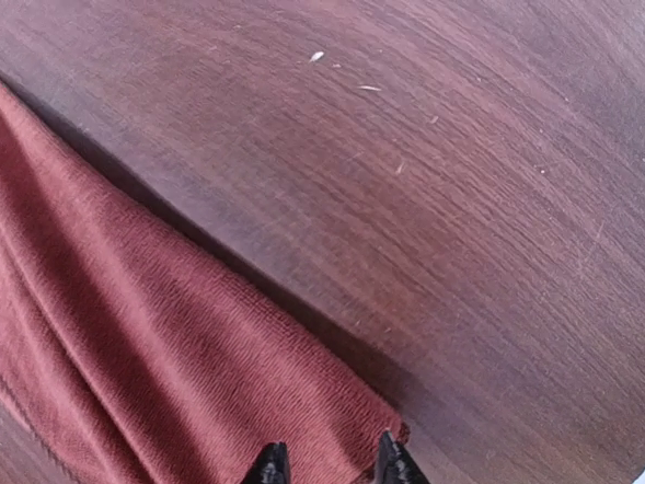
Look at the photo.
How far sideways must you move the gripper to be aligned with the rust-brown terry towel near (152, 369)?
6.8cm to the left.
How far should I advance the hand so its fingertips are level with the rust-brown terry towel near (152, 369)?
3.6cm.
